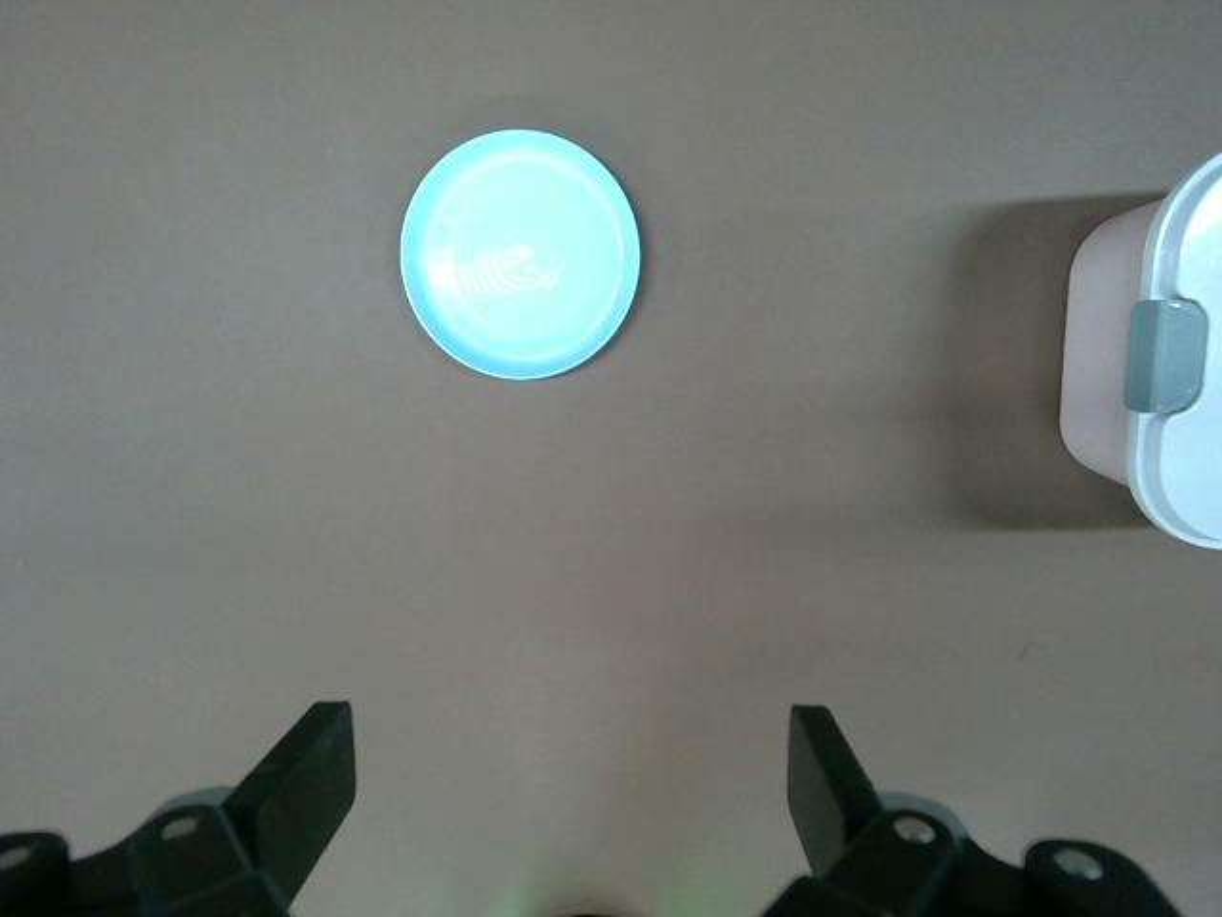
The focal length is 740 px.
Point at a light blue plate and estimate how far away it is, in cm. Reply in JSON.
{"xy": [520, 253], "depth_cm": 57.5}
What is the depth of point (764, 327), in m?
0.582
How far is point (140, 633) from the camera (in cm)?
66.1
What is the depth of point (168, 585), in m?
0.651
